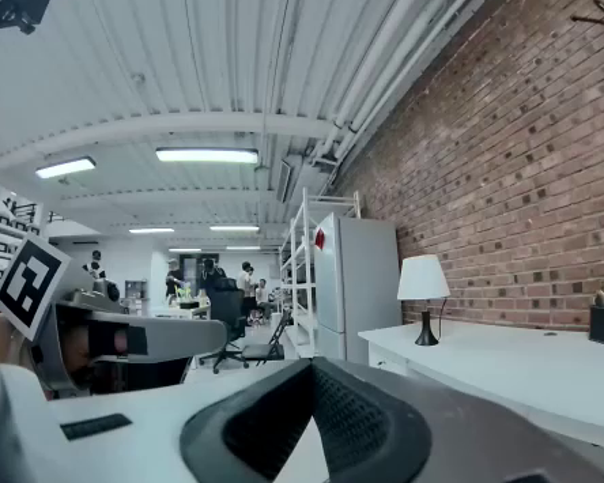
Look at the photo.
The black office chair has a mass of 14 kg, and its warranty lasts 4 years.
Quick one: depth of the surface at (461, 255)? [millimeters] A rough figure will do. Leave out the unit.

1004

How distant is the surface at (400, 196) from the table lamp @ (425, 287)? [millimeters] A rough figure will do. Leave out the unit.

1125

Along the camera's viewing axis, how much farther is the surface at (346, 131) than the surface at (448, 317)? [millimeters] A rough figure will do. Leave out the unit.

1002

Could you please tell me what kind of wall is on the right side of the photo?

It is a brick wall.

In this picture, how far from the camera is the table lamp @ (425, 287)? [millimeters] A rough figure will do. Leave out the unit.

685

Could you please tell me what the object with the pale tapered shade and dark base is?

It is a table lamp.

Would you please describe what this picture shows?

A wide-angle view past dark gripper fingers shows an indoor workspace with a white desk holding a lamp, a tall fridge-like cabinet, white shelving, office chairs and several people in the background.

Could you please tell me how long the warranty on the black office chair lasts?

The warranty on the black office chair lasts 4 years.

